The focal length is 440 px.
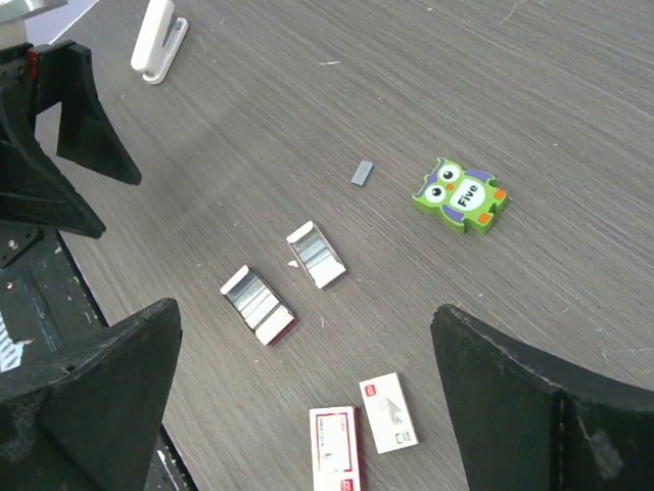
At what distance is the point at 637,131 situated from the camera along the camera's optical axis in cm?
38.2

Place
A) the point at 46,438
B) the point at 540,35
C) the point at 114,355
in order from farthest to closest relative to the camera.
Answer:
1. the point at 540,35
2. the point at 114,355
3. the point at 46,438

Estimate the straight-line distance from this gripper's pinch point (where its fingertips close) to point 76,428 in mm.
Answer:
80

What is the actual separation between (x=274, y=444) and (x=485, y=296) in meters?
0.217

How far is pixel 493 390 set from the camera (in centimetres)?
9.8

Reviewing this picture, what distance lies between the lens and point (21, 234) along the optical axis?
533 millimetres

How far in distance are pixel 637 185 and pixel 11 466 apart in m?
0.434

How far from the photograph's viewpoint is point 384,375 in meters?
0.353

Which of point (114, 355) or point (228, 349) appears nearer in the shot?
point (114, 355)

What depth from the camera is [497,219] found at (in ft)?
1.271

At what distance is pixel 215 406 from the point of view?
1.299ft

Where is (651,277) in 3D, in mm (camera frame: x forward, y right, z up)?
(341, 246, -25)

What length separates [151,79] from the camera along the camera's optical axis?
22.13 inches

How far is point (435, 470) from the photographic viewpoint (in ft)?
1.097

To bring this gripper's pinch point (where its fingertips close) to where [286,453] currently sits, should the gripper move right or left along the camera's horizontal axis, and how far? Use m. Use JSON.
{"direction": "left", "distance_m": 0.026}

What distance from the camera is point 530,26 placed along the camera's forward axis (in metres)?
0.445

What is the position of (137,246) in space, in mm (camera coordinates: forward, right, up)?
(482, -211, -1)

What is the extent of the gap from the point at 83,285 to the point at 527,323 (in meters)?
0.454

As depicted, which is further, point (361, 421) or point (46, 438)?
point (361, 421)

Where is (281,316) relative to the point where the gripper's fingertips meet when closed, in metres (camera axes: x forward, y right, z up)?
(0.249, -0.033, -0.044)

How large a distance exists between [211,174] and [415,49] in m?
0.257

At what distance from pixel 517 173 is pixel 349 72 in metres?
0.210

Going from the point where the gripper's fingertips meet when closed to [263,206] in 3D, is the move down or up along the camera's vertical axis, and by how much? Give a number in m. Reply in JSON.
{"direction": "up", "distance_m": 0.060}

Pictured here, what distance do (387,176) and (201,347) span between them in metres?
0.243

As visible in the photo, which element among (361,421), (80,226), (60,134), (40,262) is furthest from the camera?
(40,262)

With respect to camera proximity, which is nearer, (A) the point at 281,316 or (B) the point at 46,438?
(B) the point at 46,438

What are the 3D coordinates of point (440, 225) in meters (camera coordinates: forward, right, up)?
(0.399, 0.101, 0.018)
